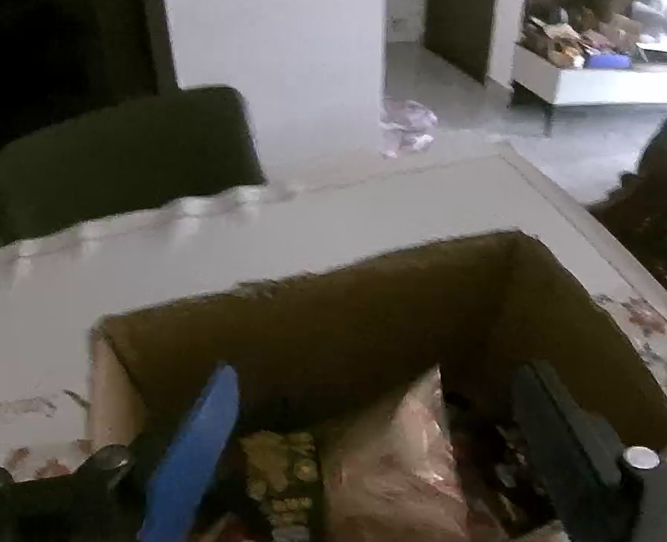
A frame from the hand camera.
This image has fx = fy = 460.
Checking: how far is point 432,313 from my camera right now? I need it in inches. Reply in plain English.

From the lens, point 432,313 is about 10.3 in away.

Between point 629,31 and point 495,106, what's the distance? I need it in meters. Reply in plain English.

The Euclidean distance from point 629,31 to point 495,106 measures 0.930 m.

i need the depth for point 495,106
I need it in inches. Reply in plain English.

Looking through the camera, point 495,106 is about 93.9 in away.

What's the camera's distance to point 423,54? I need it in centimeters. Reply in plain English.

Point 423,54 appears at a camera distance of 307.2 cm.

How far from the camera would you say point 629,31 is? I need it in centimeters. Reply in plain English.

In camera coordinates, point 629,31 has a depth of 188.3 cm.

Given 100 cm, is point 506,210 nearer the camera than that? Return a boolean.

True

